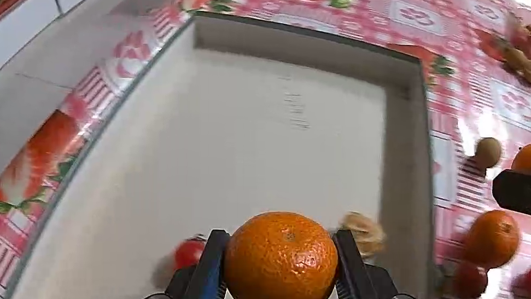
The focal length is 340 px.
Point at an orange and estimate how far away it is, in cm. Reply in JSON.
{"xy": [279, 260], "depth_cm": 9.4}
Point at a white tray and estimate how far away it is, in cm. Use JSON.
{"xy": [249, 117], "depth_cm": 25.4}
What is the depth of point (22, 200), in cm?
17.8
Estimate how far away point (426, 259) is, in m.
0.165
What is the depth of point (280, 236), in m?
0.099
